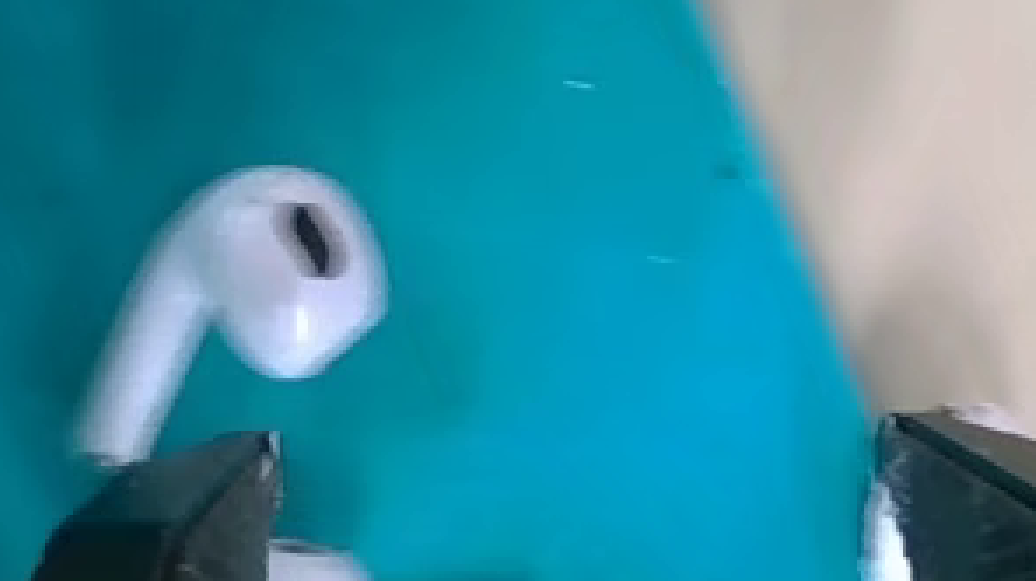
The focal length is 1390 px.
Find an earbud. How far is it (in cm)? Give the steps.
Location: (267, 257)
Edge pixels: (106, 354), (368, 228)
Span in the image = √((368 − 106)² + (354 − 228)²) = 291 px
Real span ≈ 3.2 cm
Distance from the camera = focal length × real span ÷ span in the image = 1390 × 3.2 ÷ 291 = 15.3 cm
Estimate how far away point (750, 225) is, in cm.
16.1
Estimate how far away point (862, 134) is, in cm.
16.3
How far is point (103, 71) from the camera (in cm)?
15.4
